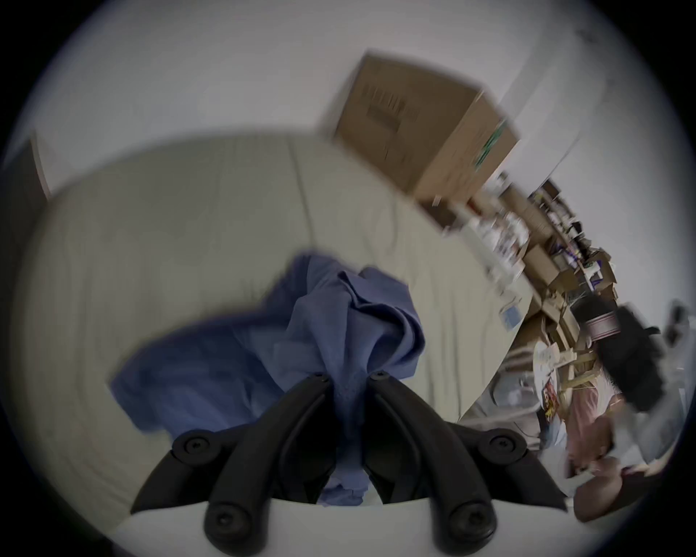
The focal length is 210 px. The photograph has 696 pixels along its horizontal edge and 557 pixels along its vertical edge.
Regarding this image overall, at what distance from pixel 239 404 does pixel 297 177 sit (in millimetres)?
537

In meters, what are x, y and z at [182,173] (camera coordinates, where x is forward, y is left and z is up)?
(0.380, 0.438, 0.280)

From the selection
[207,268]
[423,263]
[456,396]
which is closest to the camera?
[207,268]

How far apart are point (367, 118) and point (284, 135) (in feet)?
1.163

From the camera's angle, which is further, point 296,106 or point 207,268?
point 296,106

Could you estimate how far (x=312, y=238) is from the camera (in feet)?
1.329

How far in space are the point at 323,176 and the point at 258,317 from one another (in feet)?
1.512

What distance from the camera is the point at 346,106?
774mm

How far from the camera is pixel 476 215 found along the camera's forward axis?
0.913 meters

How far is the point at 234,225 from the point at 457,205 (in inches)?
36.66

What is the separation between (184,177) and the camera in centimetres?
37.5

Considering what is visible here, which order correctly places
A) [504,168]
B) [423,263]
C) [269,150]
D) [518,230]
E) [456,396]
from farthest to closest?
1. [504,168]
2. [518,230]
3. [269,150]
4. [423,263]
5. [456,396]

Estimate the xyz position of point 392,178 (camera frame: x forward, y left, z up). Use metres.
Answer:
(0.710, -0.165, 0.382)

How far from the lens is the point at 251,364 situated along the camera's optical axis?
0.775 feet

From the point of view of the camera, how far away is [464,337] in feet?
1.357

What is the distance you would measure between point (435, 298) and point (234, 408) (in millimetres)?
434

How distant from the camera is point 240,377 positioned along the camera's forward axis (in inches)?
8.77

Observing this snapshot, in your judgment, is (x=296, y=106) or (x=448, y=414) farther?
(x=296, y=106)

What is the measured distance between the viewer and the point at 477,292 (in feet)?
1.730

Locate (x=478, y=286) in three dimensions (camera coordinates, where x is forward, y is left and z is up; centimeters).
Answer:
(54.4, -39.2, -2.2)

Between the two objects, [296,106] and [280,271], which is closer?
[280,271]

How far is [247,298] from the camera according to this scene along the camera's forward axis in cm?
28.9

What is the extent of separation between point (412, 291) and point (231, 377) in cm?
37.0
